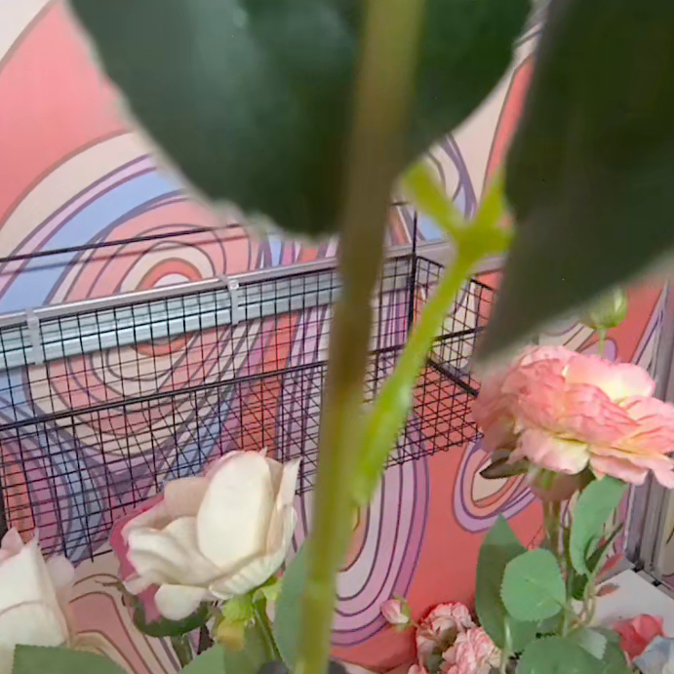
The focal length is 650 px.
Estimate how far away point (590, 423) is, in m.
0.279
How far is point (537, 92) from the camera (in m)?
0.082
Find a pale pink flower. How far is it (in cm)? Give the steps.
Location: (572, 410)
Opposite edges: (574, 473), (592, 355)
Size in the image = √((592 − 574)² + (473 − 355)²) = 119 px
Real size ≈ 5.1 cm
Depth = focal length × real size / size in the image = 650 × 5.1 / 119 = 27.9 cm
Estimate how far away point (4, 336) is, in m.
0.462
